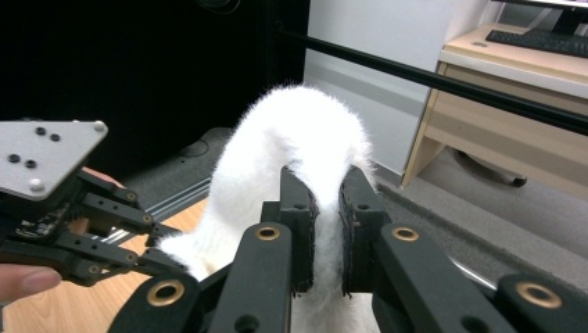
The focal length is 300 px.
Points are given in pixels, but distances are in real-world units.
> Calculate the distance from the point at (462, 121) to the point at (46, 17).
1.56 m.
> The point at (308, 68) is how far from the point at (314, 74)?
0.05 m.
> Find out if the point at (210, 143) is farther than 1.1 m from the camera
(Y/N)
Y.
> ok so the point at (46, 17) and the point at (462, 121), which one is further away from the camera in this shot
The point at (462, 121).
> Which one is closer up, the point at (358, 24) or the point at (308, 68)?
The point at (358, 24).
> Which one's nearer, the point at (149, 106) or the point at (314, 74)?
The point at (149, 106).
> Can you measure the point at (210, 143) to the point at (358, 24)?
1.09 m.
